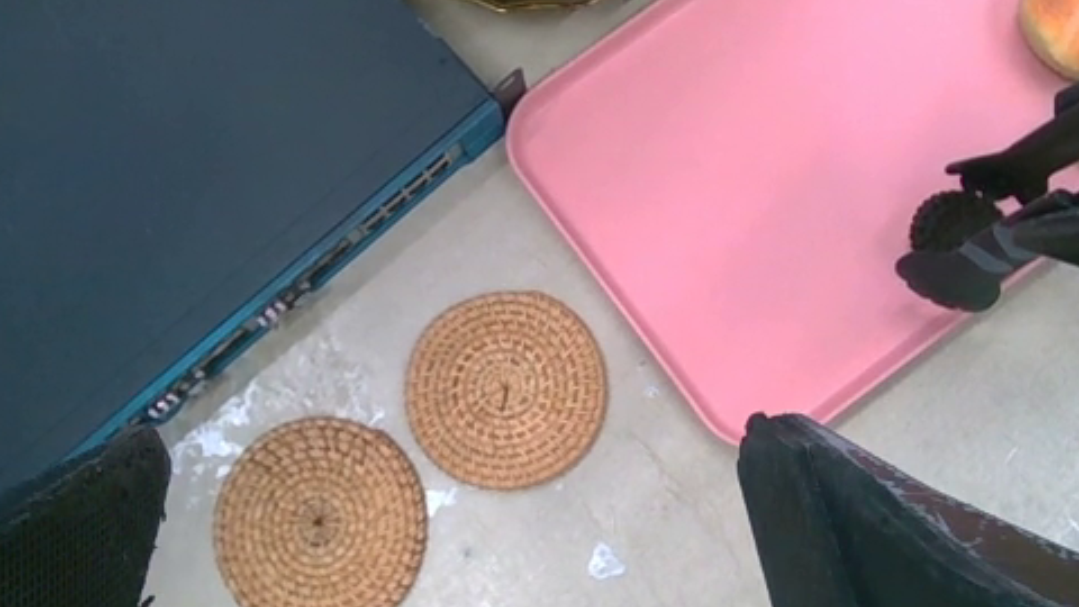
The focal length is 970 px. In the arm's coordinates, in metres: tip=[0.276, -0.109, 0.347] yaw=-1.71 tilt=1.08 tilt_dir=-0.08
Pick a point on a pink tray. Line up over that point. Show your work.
Pink tray: at (733, 147)
Where the gripper would land: (581, 496)
Offset right in the picture ~ 0.082 m
Offset up in the picture ~ 0.173 m
Picture right, in the arm's axes = (cos(yaw), sin(yaw)) = (cos(-1.71), sin(-1.71)) = (-0.139, -0.990)
Picture up, in the arm's axes = (-sin(yaw), cos(yaw)) = (0.990, -0.139)
Move = offset right * picture right + offset up * picture up = 0.082 * (-0.139, -0.990) + 0.173 * (0.990, -0.139) = (0.160, -0.105) m
New position = tip + move = (0.276, -0.109) + (0.160, -0.105) = (0.436, -0.214) m
Length of the move = sqrt(0.160**2 + (-0.105)**2) = 0.191 m
Lined up before moving (within 0.02 m)? 0.191 >= 0.02, so no
